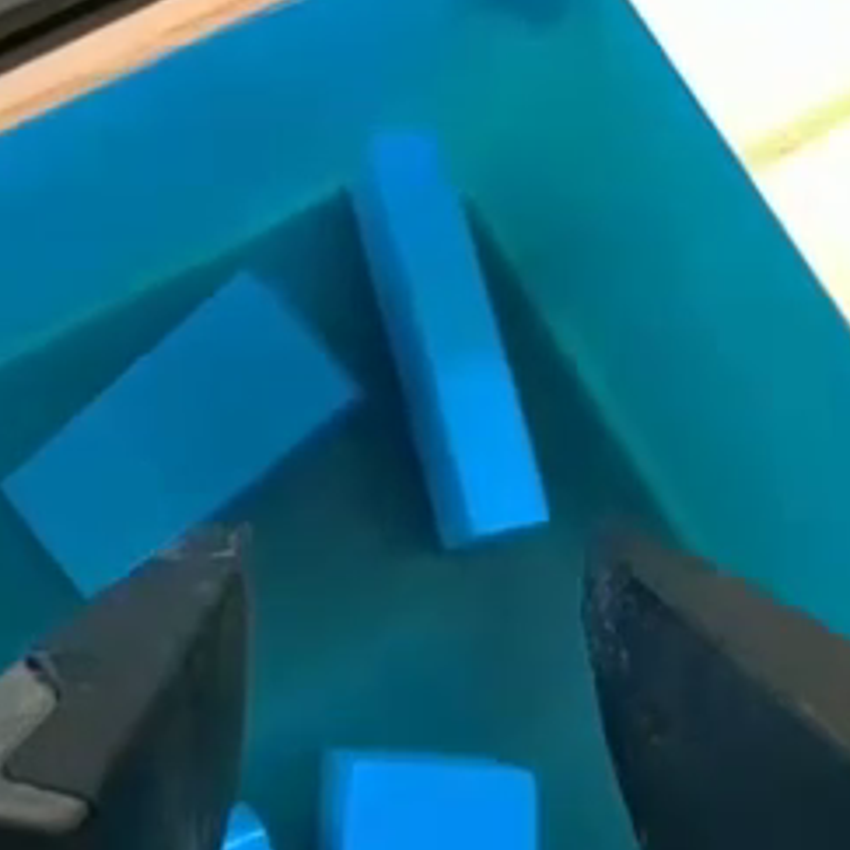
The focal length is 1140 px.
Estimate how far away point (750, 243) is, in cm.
17.3
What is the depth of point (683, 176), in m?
0.179
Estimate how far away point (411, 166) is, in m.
0.215
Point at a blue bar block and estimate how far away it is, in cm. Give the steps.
Pixel: (236, 386)
Opposite edges: (42, 543), (306, 330)
Apparent size = √((306 - 42)² + (543 - 330)²) = 339 px
Actual size ≈ 6.1 cm
Depth = focal length · actual size / apparent size = 1140 · 6.1 / 339 = 20.5 cm
